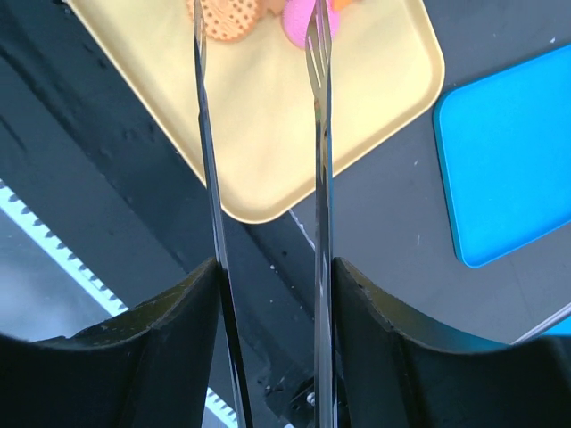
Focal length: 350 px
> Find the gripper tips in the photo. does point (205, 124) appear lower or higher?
higher
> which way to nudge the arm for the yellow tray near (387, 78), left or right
right
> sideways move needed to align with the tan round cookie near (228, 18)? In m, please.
0.034 m left
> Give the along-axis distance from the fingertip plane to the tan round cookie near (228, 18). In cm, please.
17.0 cm
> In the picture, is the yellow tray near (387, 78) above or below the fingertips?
above
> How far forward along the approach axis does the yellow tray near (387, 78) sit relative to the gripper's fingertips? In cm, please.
19.6 cm
